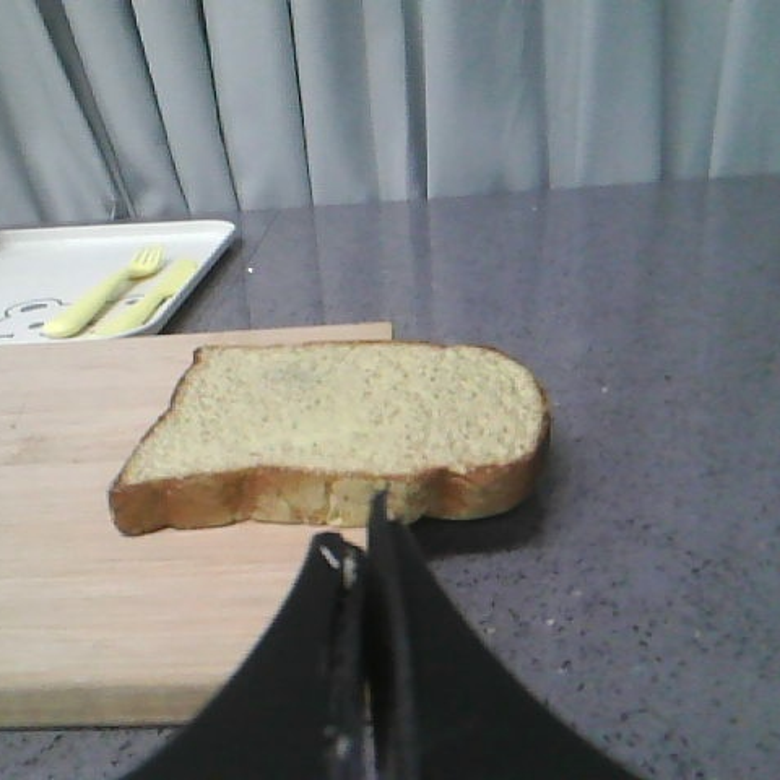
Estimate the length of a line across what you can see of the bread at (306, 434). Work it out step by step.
Actual span ≈ 14.0 cm
Opposite edges: (139, 441), (549, 426)
Apparent span = √((549 - 139)² + (441 - 426)²) = 410 px
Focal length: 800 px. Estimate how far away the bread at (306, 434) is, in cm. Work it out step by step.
Distance from the camera = focal length · actual span / apparent span = 800 · 14.0 / 410 = 27.3 cm
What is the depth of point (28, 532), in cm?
26.4
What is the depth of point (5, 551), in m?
0.255
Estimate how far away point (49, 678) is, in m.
0.203
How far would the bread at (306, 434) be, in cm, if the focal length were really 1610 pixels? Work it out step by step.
Distance from the camera = focal length · actual span / apparent span = 1610 · 14.0 / 410 = 55.0 cm
